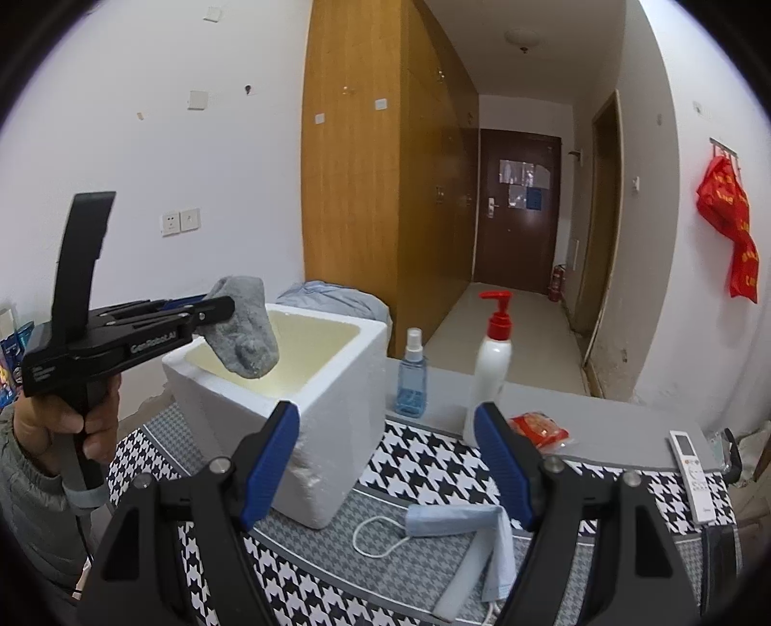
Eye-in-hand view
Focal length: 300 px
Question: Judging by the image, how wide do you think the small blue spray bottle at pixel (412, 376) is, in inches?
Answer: approximately 1.6in

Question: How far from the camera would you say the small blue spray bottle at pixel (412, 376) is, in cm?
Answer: approximately 39.0cm

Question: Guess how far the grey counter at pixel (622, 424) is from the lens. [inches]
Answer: approximately 13.7in

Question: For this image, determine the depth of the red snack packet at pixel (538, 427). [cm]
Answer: approximately 34.3cm

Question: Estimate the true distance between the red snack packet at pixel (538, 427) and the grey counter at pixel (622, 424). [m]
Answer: approximately 0.181m

